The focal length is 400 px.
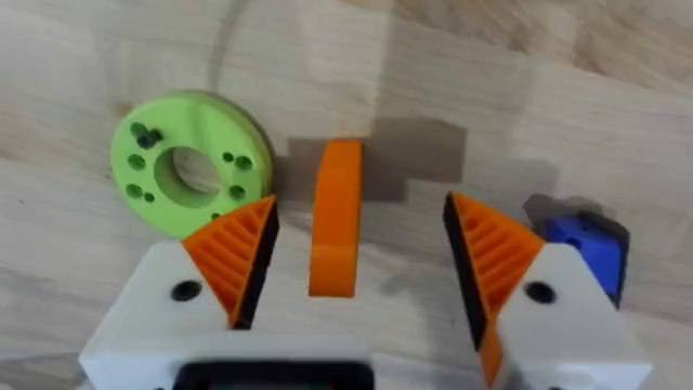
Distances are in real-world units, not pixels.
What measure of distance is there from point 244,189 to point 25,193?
0.15 m

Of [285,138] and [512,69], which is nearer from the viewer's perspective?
[512,69]

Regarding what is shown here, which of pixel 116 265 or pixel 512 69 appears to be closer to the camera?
pixel 512 69

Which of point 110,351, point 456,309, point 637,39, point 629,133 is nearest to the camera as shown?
point 110,351

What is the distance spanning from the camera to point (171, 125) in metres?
0.21

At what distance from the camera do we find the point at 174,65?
0.707ft

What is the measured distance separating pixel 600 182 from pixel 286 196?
187 millimetres

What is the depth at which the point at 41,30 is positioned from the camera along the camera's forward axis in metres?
0.21

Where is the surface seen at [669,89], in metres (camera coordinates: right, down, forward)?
(0.166, -0.052, 0.207)

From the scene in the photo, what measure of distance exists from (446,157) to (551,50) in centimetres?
7.6

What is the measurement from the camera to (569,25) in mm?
196

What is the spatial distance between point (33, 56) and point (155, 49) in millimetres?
70

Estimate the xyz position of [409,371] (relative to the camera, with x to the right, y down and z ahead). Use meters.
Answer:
(0.046, 0.143, 0.311)

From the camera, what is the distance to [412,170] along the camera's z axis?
9.25 inches

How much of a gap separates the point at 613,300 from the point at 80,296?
35.9 cm

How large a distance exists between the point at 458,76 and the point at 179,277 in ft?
0.54

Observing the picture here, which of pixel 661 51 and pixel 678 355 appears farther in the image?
pixel 678 355

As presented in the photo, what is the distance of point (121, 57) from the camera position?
0.706 ft

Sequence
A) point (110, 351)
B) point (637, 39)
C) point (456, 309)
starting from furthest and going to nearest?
point (456, 309) > point (637, 39) > point (110, 351)

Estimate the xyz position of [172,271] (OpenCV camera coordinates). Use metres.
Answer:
(-0.072, 0.033, 0.160)

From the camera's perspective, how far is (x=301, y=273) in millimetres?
274

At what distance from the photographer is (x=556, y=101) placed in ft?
0.70

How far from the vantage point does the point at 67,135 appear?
23.7cm
